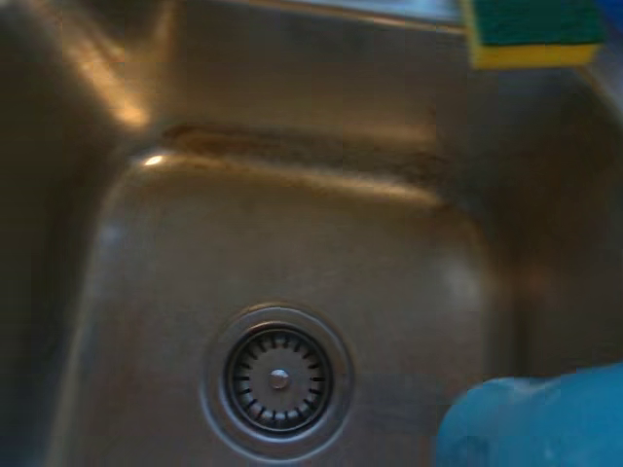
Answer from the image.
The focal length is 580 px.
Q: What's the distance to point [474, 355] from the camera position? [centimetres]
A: approx. 41.1 cm
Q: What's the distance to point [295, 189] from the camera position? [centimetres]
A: approx. 43.9 cm
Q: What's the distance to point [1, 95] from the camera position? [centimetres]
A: approx. 30.6 cm
